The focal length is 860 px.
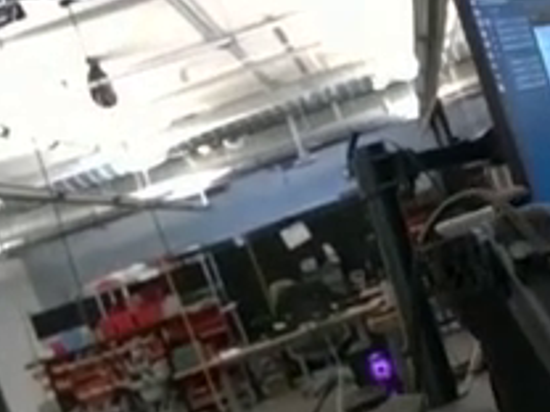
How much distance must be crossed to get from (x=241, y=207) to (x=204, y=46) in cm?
97.7

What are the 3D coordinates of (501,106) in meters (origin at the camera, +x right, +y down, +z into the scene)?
(0.249, -0.112, 0.937)

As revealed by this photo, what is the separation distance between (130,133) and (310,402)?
6.410 feet

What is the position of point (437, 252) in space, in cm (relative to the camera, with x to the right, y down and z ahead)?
(9.7, 2.7, 51.0)

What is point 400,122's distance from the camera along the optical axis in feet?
18.00

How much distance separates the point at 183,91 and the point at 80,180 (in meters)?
0.82

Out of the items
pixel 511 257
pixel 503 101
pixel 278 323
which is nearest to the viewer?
pixel 511 257

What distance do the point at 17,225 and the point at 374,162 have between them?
469.0 centimetres

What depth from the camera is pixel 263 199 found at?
18.218ft

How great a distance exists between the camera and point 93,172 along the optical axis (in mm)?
5615

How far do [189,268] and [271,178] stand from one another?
745mm

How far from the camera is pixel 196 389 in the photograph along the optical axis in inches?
214.11

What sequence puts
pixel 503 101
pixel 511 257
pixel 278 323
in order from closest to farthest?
pixel 511 257 < pixel 503 101 < pixel 278 323

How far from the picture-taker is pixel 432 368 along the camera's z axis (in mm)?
1190

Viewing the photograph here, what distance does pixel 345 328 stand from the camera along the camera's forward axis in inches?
212.07

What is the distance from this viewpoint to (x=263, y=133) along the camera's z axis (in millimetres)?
5587

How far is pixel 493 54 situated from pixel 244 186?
4644mm

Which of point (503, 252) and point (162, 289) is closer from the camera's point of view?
point (503, 252)

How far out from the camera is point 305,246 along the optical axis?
18.050ft

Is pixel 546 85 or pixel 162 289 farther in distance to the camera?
pixel 162 289

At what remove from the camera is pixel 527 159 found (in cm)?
93.6

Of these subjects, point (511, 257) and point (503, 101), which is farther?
point (503, 101)

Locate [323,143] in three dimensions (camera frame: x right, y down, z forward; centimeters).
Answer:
(32.3, -38.9, 555.3)
